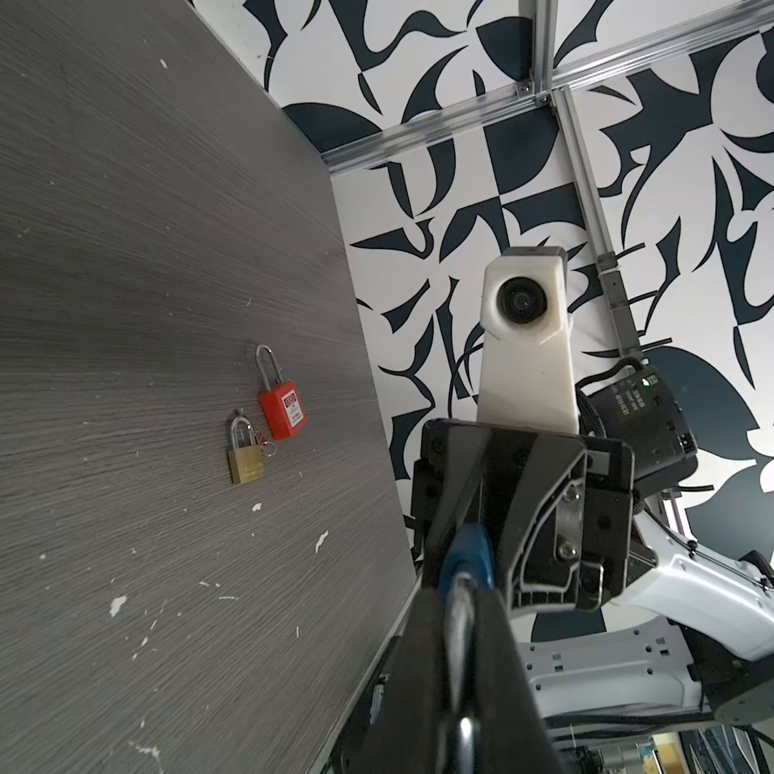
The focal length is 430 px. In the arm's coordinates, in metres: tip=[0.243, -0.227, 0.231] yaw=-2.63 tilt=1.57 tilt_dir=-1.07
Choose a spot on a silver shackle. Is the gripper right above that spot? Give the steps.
Silver shackle: pixel (456, 616)
Where the gripper would land: left of the picture
Gap right in the picture ≈ -0.011 m (measured in the arm's xy plane; from this camera angle, the point appears right of the landing spot)
Gap up in the picture ≈ -0.008 m
Picture right, in the arm's axes = (cos(yaw), sin(yaw)) = (cos(-2.63), sin(-2.63)) = (-0.872, -0.490)
Picture up, in the arm's axes = (-sin(yaw), cos(yaw)) = (0.490, -0.872)
Move = gap right × picture right + gap up × picture up = -0.011 × (-0.872, -0.490) + (-0.008) × (0.490, -0.872) = (0.006, 0.012) m
New position = tip + move = (0.243, -0.227) + (0.006, 0.012) = (0.249, -0.215) m
Distance to move = √(0.006² + 0.012²) = 0.013 m
Lined up (within 0.02 m)? 0.013 < 0.02, so yes
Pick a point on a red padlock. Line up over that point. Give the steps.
Red padlock: pixel (283, 415)
Where the gripper would land: left of the picture
Gap right in the picture ≈ 0.083 m
Gap up in the picture ≈ 0.300 m
Picture right, in the arm's axes = (cos(yaw), sin(yaw)) = (cos(-2.63), sin(-2.63)) = (-0.872, -0.490)
Picture up, in the arm's axes = (-sin(yaw), cos(yaw)) = (0.490, -0.872)
Move = gap right × picture right + gap up × picture up = 0.083 × (-0.872, -0.490) + 0.300 × (0.490, -0.872) = (0.075, -0.302) m
New position = tip + move = (0.243, -0.227) + (0.075, -0.302) = (0.318, -0.529) m
Distance to move = √(0.075² + (-0.302)²) = 0.311 m
Lined up already (within 0.02 m)? 0.311 ≥ 0.02, so no
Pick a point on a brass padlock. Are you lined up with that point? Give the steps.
Brass padlock: pixel (244, 462)
Where the gripper would land: left of the picture
Gap right in the picture ≈ 0.084 m
Gap up in the picture ≈ 0.235 m
Picture right, in the arm's axes = (cos(yaw), sin(yaw)) = (cos(-2.63), sin(-2.63)) = (-0.872, -0.490)
Picture up, in the arm's axes = (-sin(yaw), cos(yaw)) = (0.490, -0.872)
Move = gap right × picture right + gap up × picture up = 0.084 × (-0.872, -0.490) + 0.235 × (0.490, -0.872) = (0.042, -0.246) m
New position = tip + move = (0.243, -0.227) + (0.042, -0.246) = (0.285, -0.473) m
Distance to move = √(0.042² + (-0.246)²) = 0.250 m
Lined up (within 0.02 m)? 0.250 ≥ 0.02, so no
